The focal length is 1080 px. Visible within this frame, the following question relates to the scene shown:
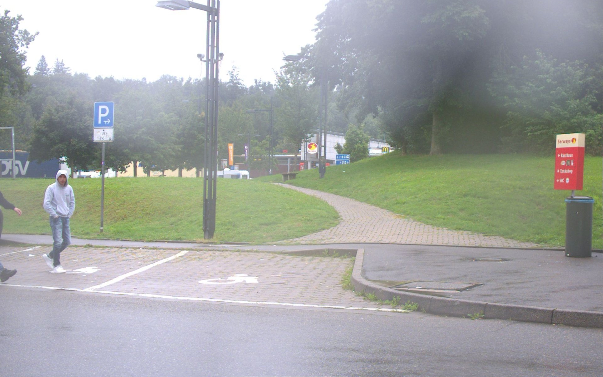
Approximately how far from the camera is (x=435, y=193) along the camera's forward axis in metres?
30.8

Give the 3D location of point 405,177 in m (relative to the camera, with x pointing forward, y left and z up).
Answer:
(37.62, -3.69, 0.23)

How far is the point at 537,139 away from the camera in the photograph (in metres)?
41.5

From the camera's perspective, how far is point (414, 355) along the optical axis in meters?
9.08

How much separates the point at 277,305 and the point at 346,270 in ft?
14.0

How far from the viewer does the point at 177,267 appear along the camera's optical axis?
58.7ft

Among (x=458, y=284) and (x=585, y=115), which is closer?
(x=458, y=284)

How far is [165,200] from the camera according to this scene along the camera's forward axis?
2856 cm

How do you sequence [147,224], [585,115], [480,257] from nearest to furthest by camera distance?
[480,257] → [147,224] → [585,115]

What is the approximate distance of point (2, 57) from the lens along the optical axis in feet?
171

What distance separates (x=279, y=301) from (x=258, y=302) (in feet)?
0.90

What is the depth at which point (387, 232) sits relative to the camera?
2277 centimetres

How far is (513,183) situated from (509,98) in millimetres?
13118

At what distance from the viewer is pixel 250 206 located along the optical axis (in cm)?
2673

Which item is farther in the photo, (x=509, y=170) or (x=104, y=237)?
(x=509, y=170)

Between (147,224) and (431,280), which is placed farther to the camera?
(147,224)

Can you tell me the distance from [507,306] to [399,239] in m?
10.00

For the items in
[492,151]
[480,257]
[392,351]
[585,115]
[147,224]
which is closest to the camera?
[392,351]

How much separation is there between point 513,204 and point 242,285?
561 inches

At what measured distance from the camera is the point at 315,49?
45615 millimetres

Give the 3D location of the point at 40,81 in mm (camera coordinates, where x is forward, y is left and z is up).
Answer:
(56484, 13604, 5364)

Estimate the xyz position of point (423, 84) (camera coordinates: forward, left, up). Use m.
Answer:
(51.01, -5.87, 4.74)

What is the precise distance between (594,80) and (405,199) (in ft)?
44.5
